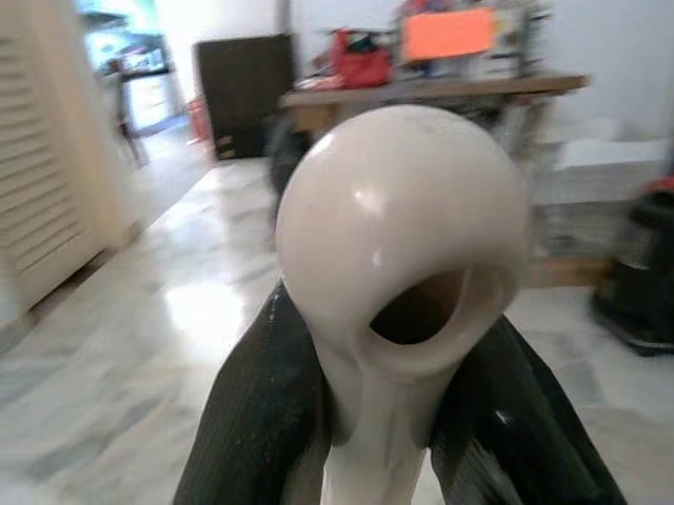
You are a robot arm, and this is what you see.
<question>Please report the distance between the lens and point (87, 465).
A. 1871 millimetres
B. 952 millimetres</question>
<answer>B. 952 millimetres</answer>
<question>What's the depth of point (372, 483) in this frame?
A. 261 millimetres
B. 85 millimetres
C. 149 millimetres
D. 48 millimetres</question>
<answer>B. 85 millimetres</answer>
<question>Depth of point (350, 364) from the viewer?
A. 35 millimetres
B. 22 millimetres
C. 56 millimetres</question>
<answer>C. 56 millimetres</answer>
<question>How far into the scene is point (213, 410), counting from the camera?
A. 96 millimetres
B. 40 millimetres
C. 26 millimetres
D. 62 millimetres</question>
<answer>D. 62 millimetres</answer>
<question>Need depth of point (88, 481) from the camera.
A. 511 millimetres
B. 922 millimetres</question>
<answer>B. 922 millimetres</answer>
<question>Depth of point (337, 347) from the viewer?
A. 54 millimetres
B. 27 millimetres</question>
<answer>A. 54 millimetres</answer>
